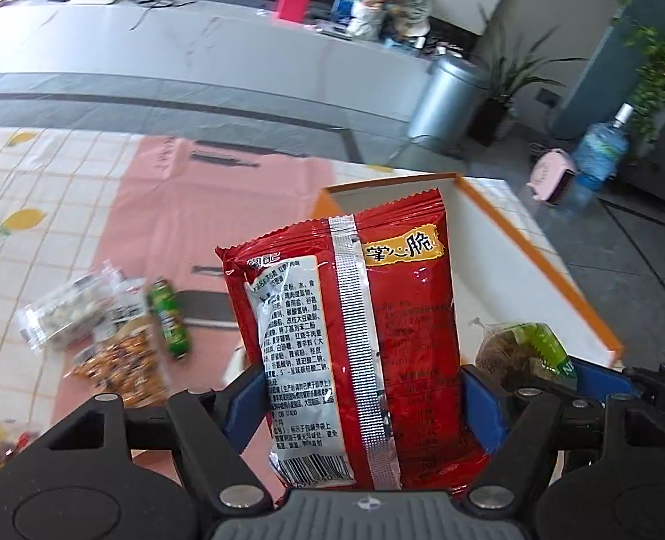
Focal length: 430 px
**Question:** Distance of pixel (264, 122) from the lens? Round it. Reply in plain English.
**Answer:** From where the picture was taken, pixel (264, 122) is about 150cm away.

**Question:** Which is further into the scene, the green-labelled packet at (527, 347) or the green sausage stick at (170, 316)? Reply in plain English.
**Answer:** Given the green-labelled packet at (527, 347) and the green sausage stick at (170, 316), the farther one from the lens is the green sausage stick.

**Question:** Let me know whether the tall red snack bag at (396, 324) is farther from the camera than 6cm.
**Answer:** yes

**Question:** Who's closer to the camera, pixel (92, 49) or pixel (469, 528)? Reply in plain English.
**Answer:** Depth-wise, of pixel (92, 49) and pixel (469, 528), the nearer is pixel (469, 528).

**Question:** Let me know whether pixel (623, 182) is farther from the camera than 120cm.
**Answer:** yes

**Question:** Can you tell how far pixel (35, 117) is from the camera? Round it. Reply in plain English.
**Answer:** The depth of pixel (35, 117) is 115cm.

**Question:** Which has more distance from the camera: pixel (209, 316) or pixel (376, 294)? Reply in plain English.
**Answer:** Of the pair pixel (376, 294) and pixel (209, 316), the one farther out is pixel (209, 316).

